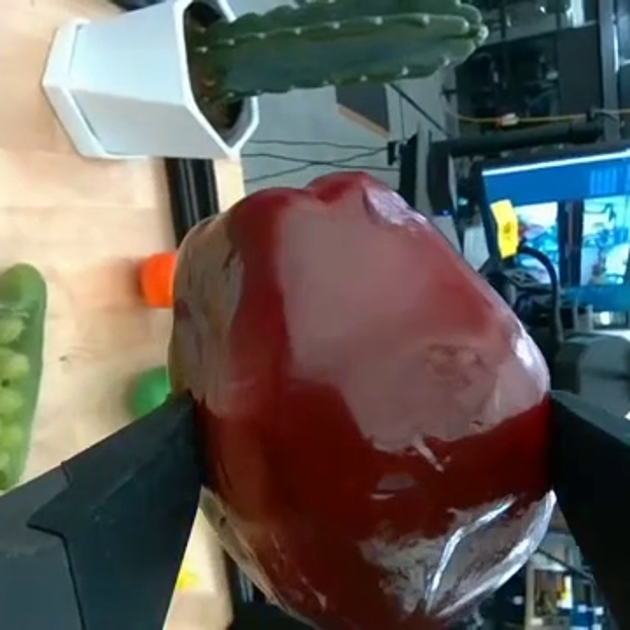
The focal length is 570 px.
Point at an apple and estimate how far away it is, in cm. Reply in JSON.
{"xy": [356, 385], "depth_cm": 8.3}
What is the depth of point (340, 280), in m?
0.089
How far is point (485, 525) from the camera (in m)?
0.089
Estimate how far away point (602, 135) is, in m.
1.158
